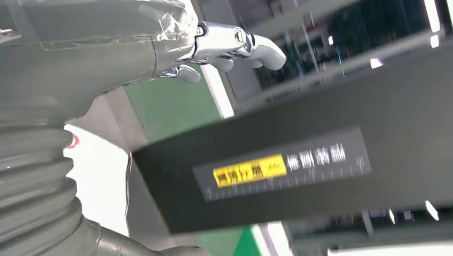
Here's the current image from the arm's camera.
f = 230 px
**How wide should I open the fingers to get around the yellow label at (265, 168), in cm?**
approximately 2.6 centimetres

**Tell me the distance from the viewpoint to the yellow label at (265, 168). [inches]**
approximately 10.9 inches

